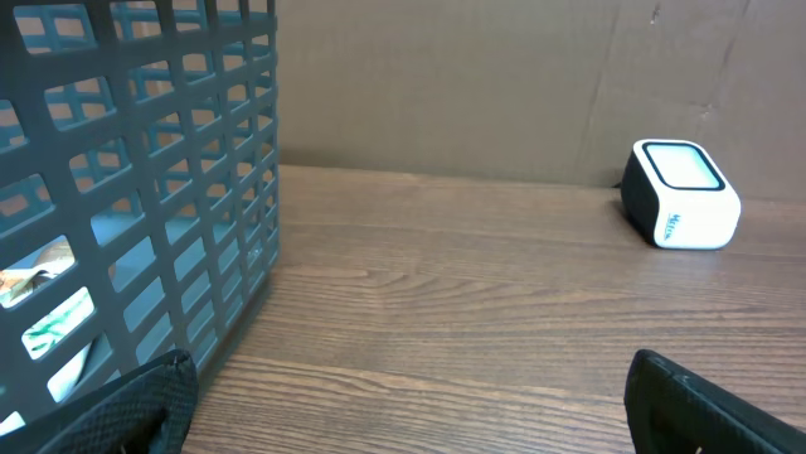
Estimate the left/right move needed to align the gripper with the grey basket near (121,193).
A. right 105 mm B. left 105 mm
B. left 105 mm
How far in front of the end effector tip, along its axis, is the grey basket?
A. 35 mm B. 70 mm
B. 70 mm
